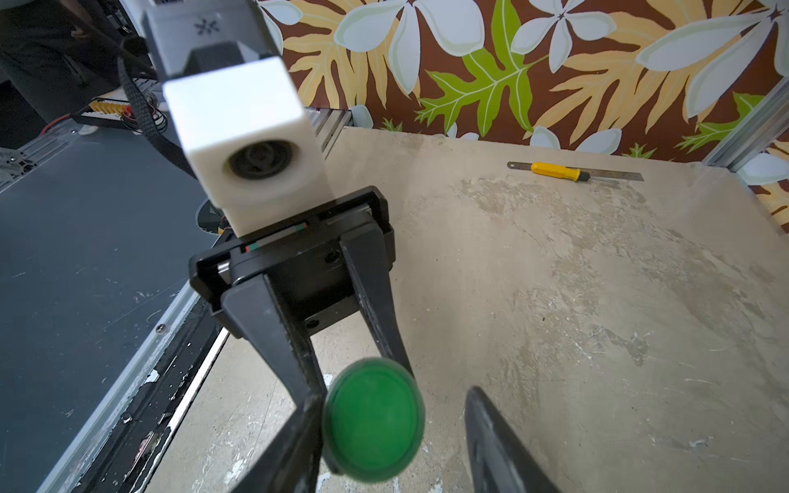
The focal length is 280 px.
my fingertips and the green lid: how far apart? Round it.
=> 1 cm
